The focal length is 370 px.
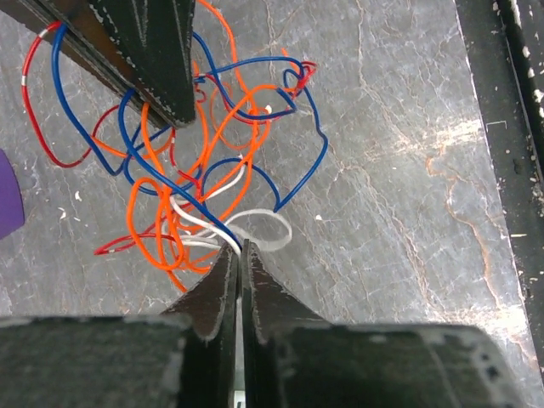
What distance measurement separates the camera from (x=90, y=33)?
0.333ft

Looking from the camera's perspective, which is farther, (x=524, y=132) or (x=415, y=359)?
(x=524, y=132)

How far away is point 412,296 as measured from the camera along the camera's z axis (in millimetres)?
270

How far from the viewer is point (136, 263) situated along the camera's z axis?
0.325m

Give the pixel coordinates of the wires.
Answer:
[210,162]

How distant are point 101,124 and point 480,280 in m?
0.346

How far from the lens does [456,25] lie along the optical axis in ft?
0.906

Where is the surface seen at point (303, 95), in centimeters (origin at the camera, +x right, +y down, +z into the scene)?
(2.5, -8.8, 29.9)

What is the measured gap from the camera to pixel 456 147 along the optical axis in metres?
0.271

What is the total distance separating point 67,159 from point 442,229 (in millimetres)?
341

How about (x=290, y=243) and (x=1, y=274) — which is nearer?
(x=290, y=243)

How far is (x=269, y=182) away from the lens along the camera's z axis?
30.1cm

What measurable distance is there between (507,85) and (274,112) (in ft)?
0.548

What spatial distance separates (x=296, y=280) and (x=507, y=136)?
0.599 feet

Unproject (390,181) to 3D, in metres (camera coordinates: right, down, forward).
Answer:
(0.088, -0.017, 0.279)

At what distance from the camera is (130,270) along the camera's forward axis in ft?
1.069

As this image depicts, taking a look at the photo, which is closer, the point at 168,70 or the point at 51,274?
the point at 168,70

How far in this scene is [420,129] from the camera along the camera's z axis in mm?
277
